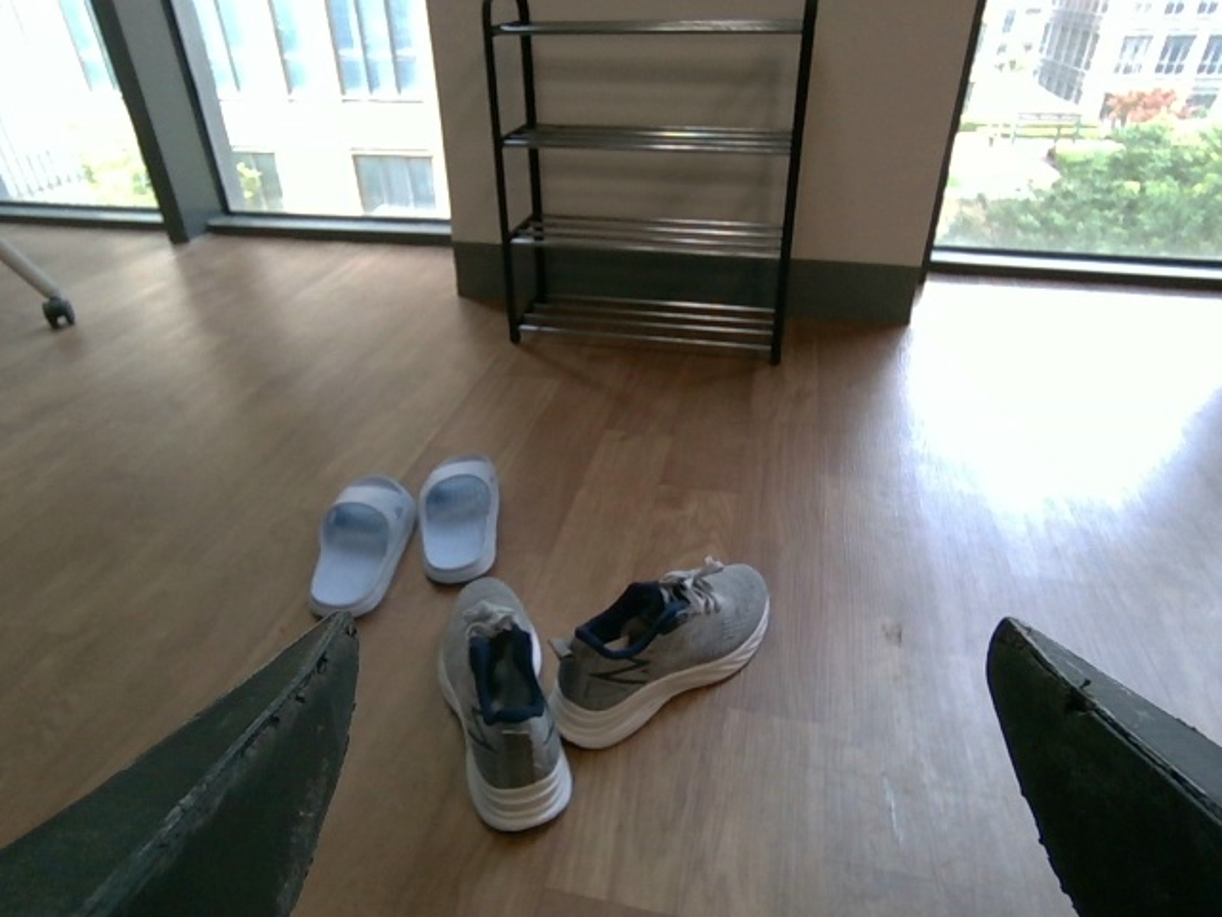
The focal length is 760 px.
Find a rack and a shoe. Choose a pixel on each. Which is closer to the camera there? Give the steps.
Rack: pixel (541, 234), depth ≈ 142.9 cm
Shoe: pixel (676, 635), depth ≈ 69.2 cm
Depths: 69.2 < 142.9
Answer: shoe
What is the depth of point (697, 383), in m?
1.249
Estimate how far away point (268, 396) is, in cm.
120.4
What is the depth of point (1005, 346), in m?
1.352
